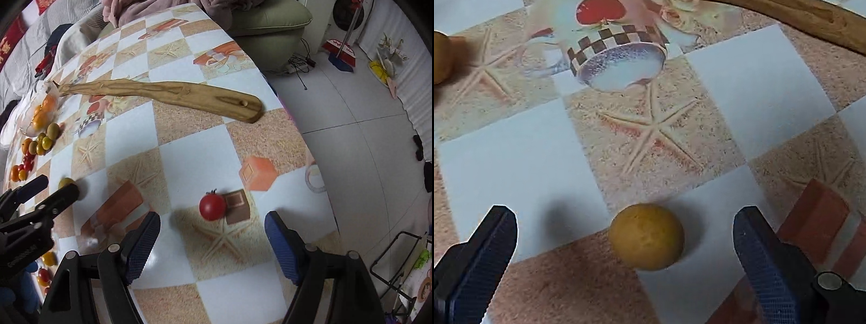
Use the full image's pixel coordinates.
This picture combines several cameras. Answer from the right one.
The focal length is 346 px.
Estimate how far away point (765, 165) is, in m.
0.151
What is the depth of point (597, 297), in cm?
12.5
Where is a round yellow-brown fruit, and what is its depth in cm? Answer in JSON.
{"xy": [647, 236], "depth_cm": 11.7}
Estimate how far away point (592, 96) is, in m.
0.161
